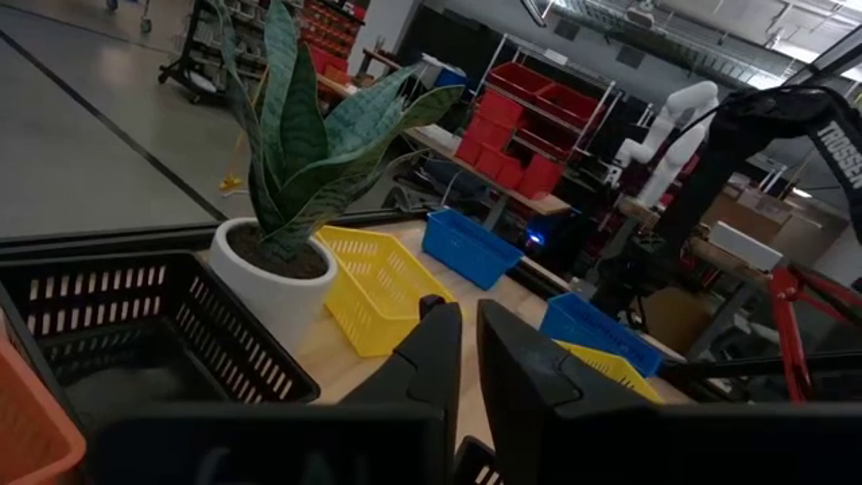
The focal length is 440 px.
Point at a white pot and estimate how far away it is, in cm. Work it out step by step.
Location: (283, 301)
Endpoints: (213, 241), (321, 307)
Size in the image = √((321 − 213)² + (307 − 241)²) = 127 px
Real size ≈ 8.8 cm
Depth = focal length × real size ÷ size in the image = 440 × 8.8 ÷ 127 = 30.5 cm
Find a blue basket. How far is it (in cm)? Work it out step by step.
Location: (459, 241)
Endpoints: (428, 222), (504, 272)
Size in the image = √((504 − 428)² + (272 − 222)²) = 91 px
Real size ≈ 14.3 cm
Depth = focal length × real size ÷ size in the image = 440 × 14.3 ÷ 91 = 69.1 cm
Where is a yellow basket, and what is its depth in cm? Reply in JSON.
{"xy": [384, 280], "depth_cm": 51.8}
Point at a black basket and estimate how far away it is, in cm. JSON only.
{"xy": [136, 334], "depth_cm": 29.1}
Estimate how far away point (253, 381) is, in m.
0.271
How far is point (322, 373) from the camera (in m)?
0.349
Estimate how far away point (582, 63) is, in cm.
398.0
